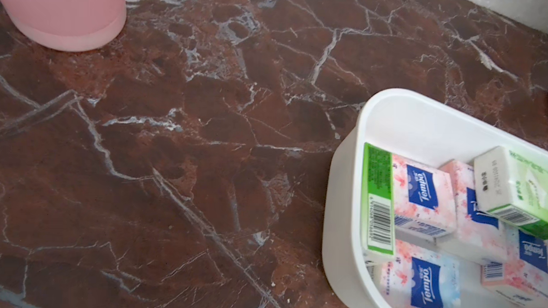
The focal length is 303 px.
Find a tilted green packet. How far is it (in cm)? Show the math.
Pixel: (520, 191)
Opposite edges: (510, 224), (537, 165)
Size in the image = √((537 - 510)² + (224 - 165)²) = 65 px
Physical size ≈ 5.6 cm
Distance = focal length × physical size / size in the image = 303 × 5.6 / 65 = 26.1 cm
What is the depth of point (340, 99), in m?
0.299
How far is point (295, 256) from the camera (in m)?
0.232
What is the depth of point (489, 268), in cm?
26.7
